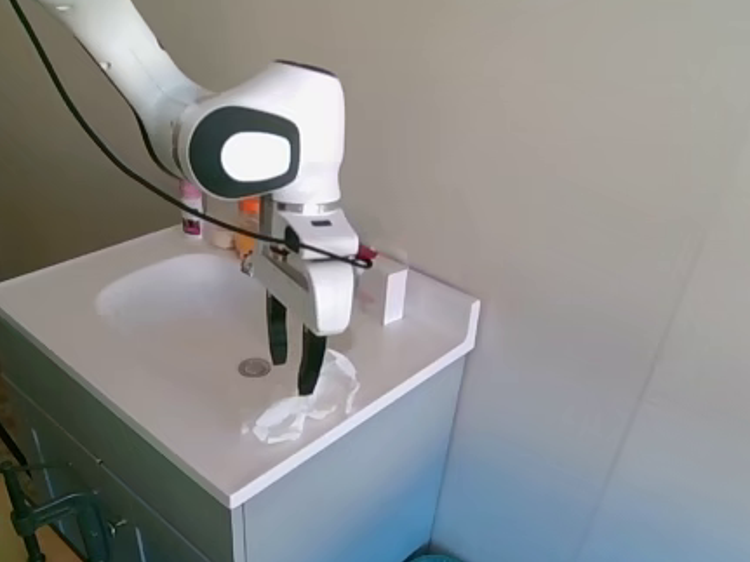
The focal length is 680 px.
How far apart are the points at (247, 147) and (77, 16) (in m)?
0.18
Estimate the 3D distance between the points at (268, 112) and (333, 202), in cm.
11.9
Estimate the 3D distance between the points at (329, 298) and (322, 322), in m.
0.03
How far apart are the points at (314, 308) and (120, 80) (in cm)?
29.4
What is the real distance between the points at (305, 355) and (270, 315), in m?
0.11
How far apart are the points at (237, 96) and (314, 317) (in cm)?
22.4
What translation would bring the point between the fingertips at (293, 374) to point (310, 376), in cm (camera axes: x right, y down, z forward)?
2.2, 0.2, -5.0
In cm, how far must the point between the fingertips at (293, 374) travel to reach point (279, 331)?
5.8
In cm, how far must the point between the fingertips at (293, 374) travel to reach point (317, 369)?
6.0
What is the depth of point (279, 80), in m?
0.65
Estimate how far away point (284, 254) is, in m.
0.74
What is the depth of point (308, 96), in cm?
65.9
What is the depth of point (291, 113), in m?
0.66
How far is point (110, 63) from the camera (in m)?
0.66
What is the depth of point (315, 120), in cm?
66.9
